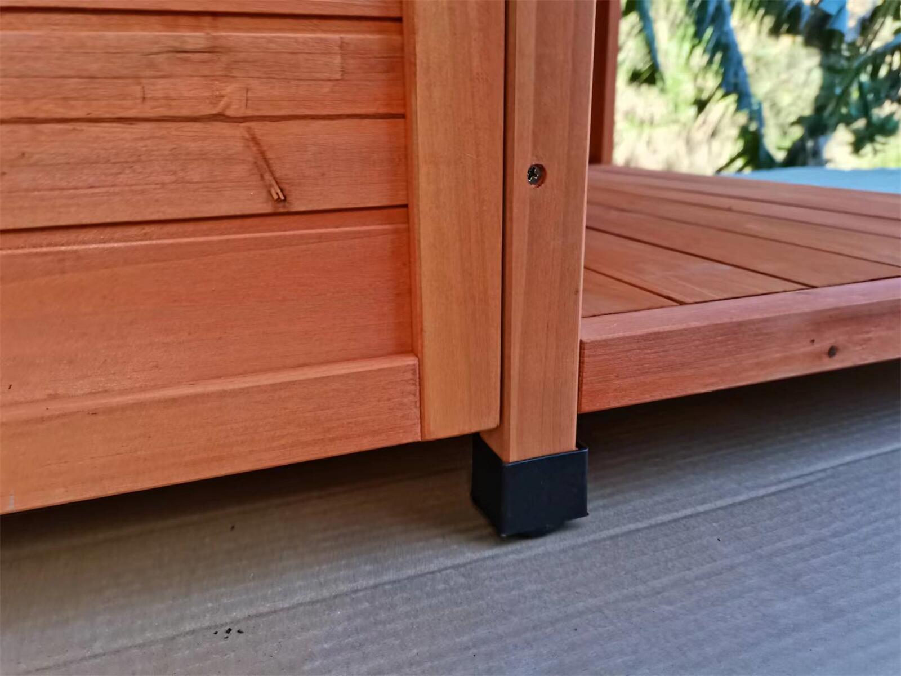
the spot at pixel (291, 88) or the black plastic leg cover @ (530, 489) in front: the spot at pixel (291, 88)
the spot at pixel (138, 400) or the spot at pixel (658, 368) in front: the spot at pixel (138, 400)
line length the black plastic leg cover @ (530, 489) to the spot at pixel (291, 88): 18.5 cm
the spot at pixel (523, 568) z-depth: 39.7 cm
measured distance the spot at pixel (138, 400) to the spot at pixel (658, 368): 20.6 cm
